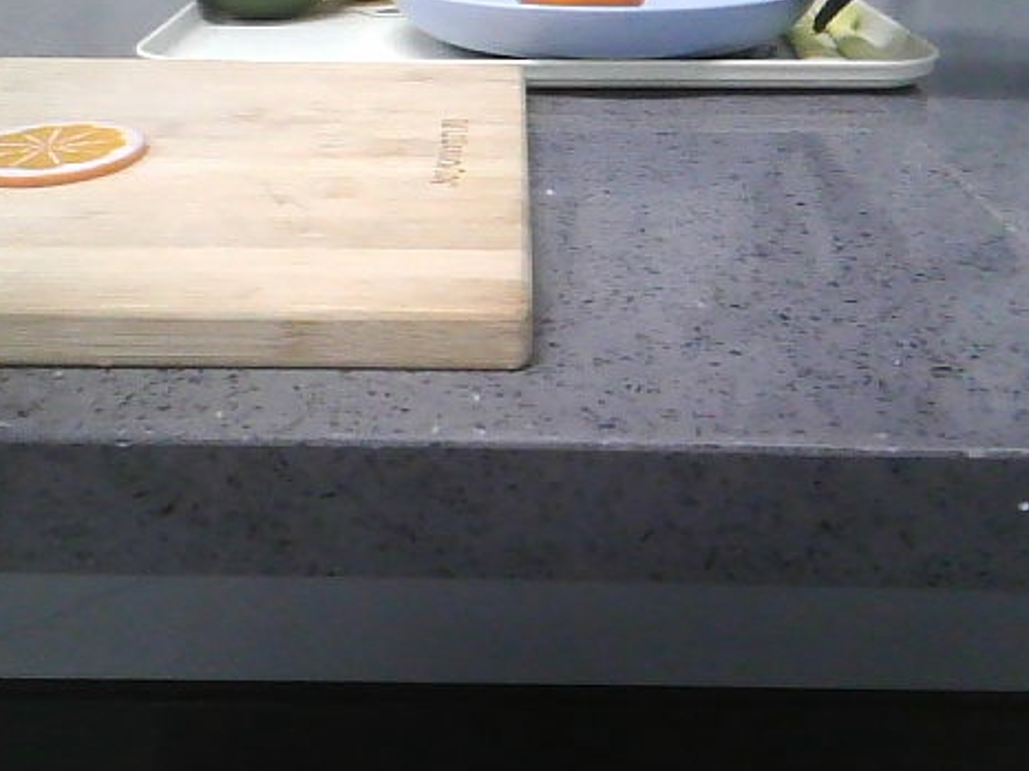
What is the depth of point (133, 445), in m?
0.246
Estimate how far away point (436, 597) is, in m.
0.286
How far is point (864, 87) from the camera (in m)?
0.493
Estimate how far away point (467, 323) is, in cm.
26.7
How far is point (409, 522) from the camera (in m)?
0.254
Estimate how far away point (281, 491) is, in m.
0.250
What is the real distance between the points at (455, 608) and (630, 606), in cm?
4.6
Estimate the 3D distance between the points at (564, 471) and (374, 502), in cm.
4.5
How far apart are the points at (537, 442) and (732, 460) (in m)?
0.044
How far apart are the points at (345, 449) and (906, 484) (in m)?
0.128
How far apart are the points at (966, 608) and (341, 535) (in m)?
0.165
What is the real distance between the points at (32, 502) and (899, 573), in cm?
20.4
